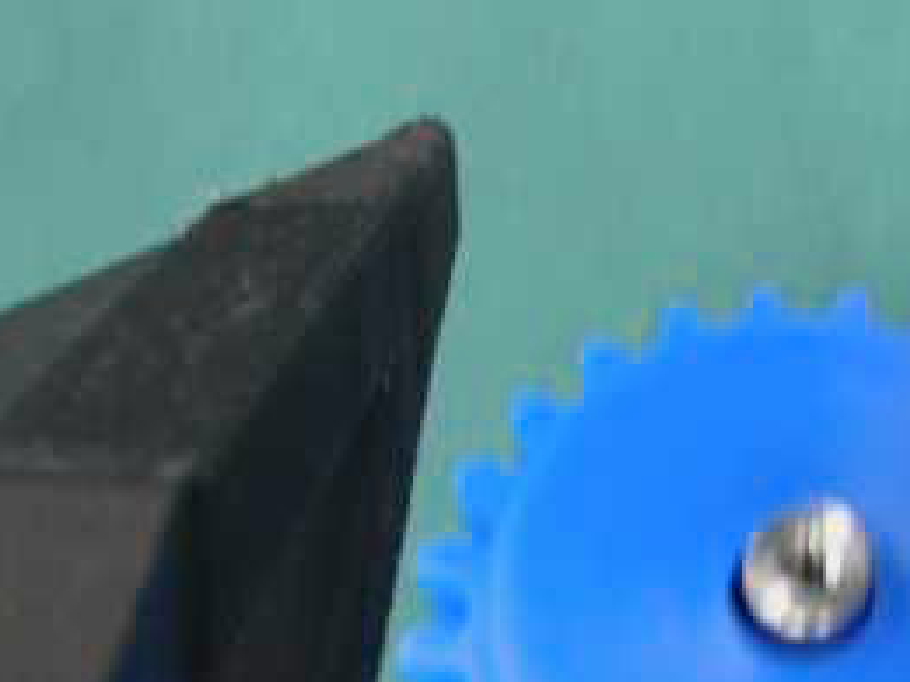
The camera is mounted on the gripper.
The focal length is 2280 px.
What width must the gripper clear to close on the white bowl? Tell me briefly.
No white bowl in view, so I can't say.
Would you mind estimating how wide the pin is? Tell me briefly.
1.3 centimeters wide.
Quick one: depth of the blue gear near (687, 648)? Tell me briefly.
The blue gear near (687, 648) sits about 20.9 centimeters away.
